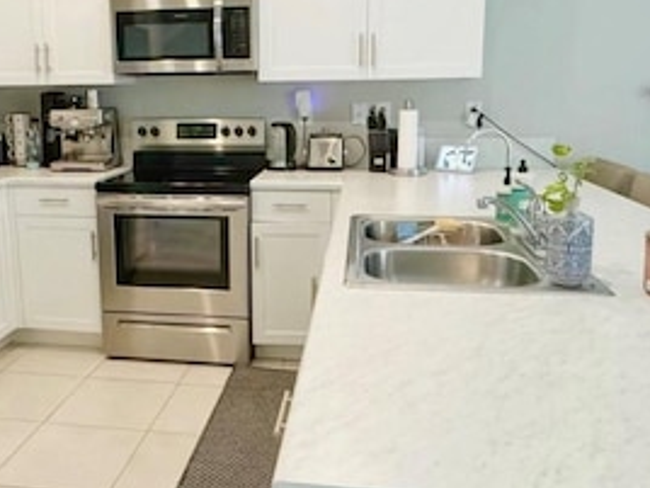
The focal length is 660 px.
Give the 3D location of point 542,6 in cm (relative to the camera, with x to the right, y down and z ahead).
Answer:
(106, -121, 349)

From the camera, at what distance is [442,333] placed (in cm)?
124

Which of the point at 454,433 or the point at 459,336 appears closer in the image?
the point at 454,433

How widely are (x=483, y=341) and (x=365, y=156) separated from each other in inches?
97.1

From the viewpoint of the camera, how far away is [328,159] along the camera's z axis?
3.45m

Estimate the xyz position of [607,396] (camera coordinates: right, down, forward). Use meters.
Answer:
(0.39, 0.21, 1.01)

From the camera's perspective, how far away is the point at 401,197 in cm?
265

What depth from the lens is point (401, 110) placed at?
3.58m

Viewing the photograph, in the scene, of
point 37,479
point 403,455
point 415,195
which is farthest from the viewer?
point 415,195

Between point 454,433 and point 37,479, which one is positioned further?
point 37,479

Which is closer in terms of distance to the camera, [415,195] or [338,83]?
[415,195]

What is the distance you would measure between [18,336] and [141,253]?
944 millimetres

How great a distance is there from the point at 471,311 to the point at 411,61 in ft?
7.14

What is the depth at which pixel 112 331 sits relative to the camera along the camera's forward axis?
3276 millimetres

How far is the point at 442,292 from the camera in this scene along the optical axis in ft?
4.83

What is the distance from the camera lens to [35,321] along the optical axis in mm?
3339

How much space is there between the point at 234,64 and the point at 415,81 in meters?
0.98

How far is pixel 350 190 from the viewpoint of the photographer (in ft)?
9.22

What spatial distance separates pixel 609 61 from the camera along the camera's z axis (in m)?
3.54

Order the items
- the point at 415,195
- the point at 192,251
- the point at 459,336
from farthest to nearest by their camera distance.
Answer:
the point at 192,251, the point at 415,195, the point at 459,336

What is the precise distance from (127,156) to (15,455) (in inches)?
72.7

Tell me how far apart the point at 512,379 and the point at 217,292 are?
7.57 feet

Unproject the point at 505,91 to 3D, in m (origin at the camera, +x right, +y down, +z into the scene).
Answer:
(0.91, -0.81, 3.59)
